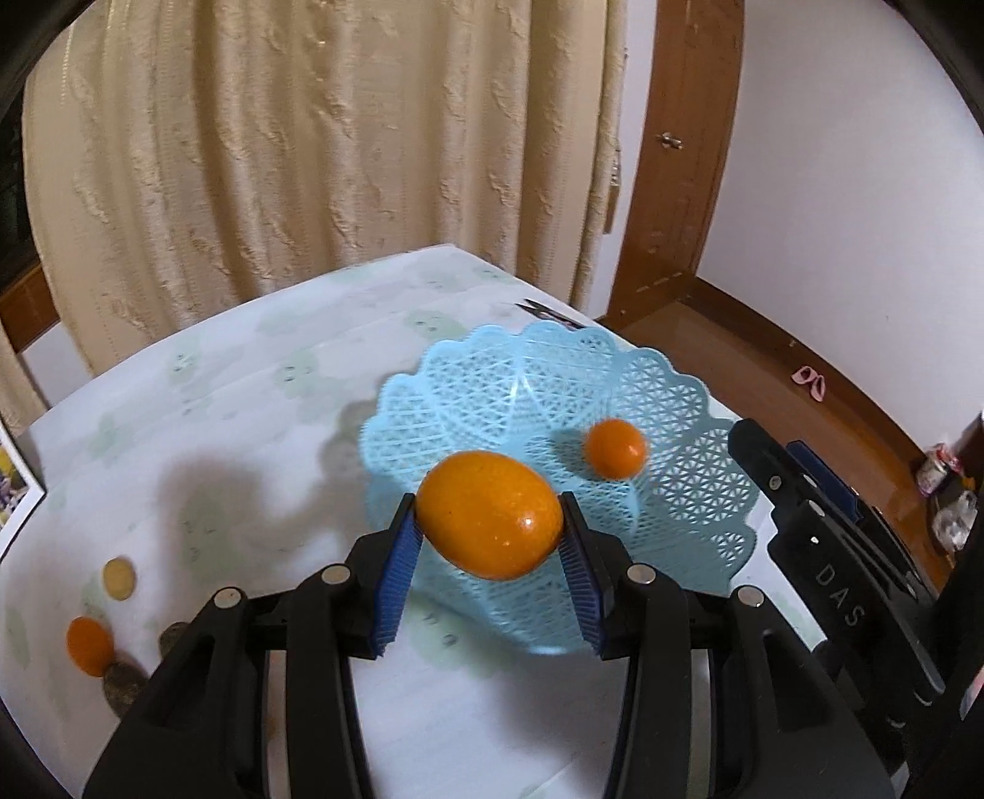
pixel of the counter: (x=246, y=381)
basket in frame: True
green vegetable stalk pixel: Not in the image
